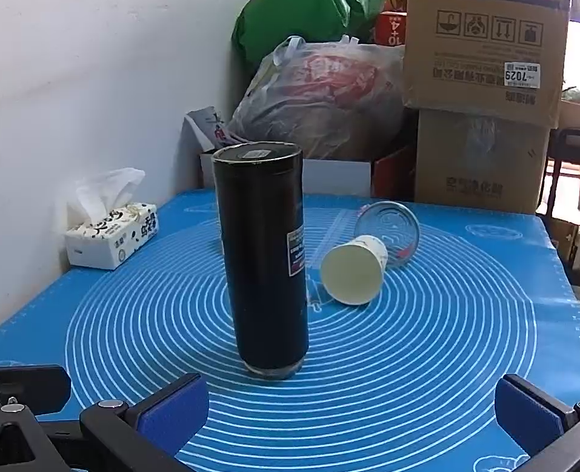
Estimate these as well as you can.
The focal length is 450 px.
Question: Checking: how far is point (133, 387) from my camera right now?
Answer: 14.8 inches.

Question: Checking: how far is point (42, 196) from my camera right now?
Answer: 21.9 inches.

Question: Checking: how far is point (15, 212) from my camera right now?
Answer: 20.2 inches.

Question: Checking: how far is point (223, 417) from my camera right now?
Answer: 13.3 inches.

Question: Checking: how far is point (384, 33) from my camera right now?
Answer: 42.8 inches.

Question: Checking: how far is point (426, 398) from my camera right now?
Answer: 13.4 inches.

